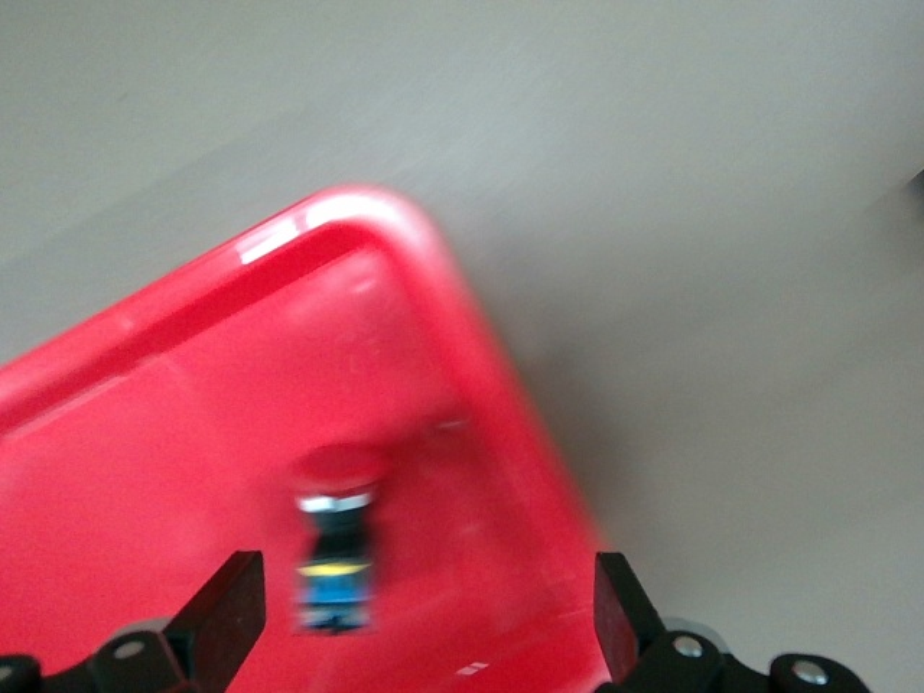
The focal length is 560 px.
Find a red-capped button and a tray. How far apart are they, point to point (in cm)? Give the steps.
Red-capped button: pixel (335, 536), depth ≈ 24.8 cm
Tray: pixel (173, 419), depth ≈ 25.0 cm
Gap across the image ≈ 9.0 cm
Depth gap = 25.0 - 24.8 = 0.2 cm
Straight-line distance = sqrt(gap across the image^2 + depth gap^2) = sqrt(9.0^2 + 0.2^2) = 9.0 cm
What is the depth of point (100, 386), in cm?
24.3
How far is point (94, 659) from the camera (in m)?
0.10
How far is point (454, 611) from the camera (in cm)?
27.7
